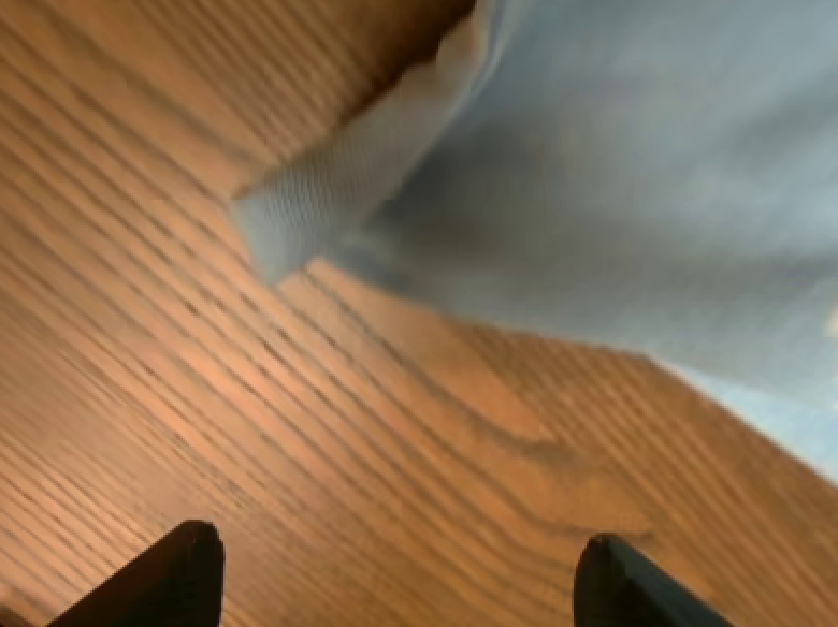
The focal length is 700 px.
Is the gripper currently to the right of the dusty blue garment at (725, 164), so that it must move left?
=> No
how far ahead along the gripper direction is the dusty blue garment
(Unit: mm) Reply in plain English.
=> Approx. 66 mm.
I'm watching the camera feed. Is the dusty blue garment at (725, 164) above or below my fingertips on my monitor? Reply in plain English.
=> In the photo, the dusty blue garment at (725, 164) is above the fingertips.
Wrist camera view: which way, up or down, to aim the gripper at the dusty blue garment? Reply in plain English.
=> Up, in the image.
